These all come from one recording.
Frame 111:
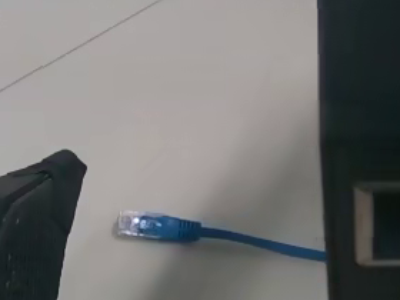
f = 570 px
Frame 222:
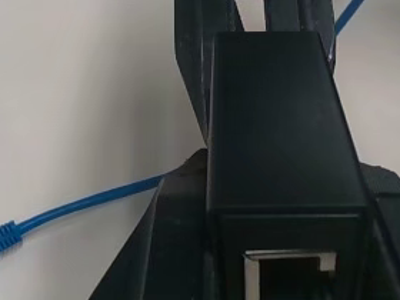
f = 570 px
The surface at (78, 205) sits 10.4 inches from the camera.
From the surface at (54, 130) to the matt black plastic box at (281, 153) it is 9.5 inches.
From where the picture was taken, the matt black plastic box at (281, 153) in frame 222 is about 2.9 inches away.
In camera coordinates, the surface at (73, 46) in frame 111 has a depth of 15.3 inches.
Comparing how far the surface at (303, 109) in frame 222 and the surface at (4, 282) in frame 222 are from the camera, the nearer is the surface at (303, 109) in frame 222.
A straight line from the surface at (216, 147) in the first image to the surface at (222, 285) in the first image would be 3.9 inches long.
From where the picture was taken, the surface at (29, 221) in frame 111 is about 3.1 inches away.
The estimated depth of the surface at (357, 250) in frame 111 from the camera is 3.1 inches.
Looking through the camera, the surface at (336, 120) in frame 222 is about 3.1 inches away.
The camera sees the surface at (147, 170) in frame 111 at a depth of 12.1 inches.
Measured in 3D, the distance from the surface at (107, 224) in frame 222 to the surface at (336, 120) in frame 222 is 7.7 inches.
